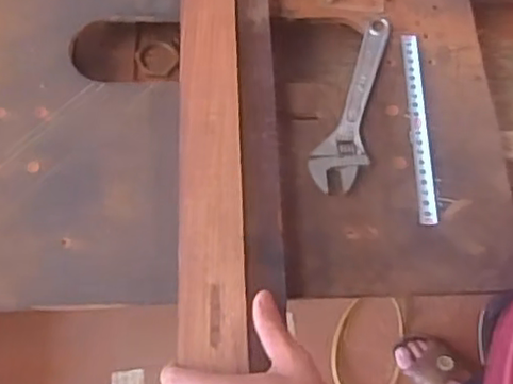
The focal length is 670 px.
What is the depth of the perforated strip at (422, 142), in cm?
64.6
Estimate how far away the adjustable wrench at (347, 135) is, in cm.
64.4
